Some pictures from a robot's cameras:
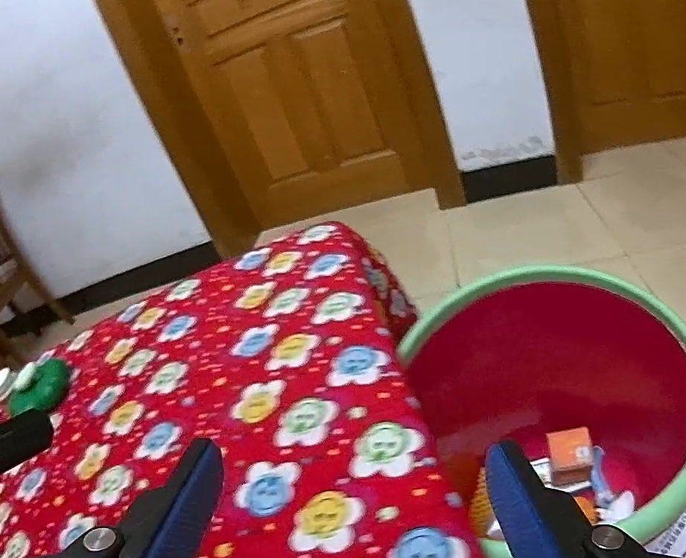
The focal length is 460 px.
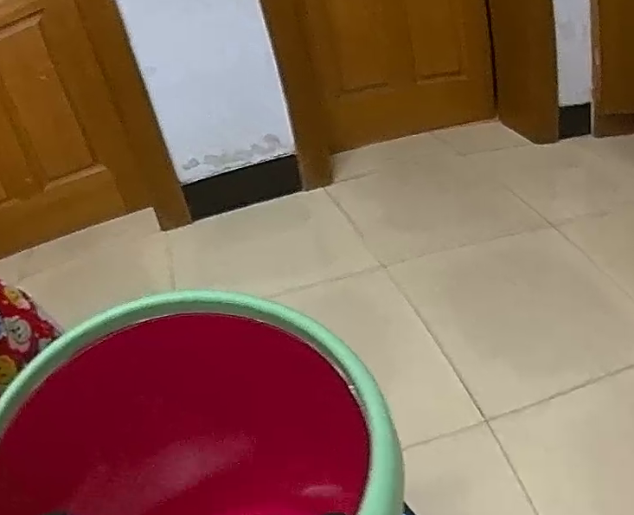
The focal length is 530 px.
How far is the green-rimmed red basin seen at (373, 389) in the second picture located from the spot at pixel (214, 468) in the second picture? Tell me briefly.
20.5 cm
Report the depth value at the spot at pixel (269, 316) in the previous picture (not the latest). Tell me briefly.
39.2 cm, roughly.
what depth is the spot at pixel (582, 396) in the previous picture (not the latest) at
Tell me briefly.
That's 39.5 cm.
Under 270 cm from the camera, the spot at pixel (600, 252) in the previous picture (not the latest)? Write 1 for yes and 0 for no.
1
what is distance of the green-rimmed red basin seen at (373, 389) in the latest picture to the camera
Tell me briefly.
About 24.3 cm from the camera.
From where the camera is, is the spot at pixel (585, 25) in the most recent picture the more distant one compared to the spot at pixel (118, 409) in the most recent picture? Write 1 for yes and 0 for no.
1
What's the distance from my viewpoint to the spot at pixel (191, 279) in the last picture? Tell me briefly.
About 133.5 cm from the camera.
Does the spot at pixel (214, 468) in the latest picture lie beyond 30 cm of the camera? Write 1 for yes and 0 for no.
1
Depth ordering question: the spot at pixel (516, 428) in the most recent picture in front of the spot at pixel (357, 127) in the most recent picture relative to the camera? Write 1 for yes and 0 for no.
1
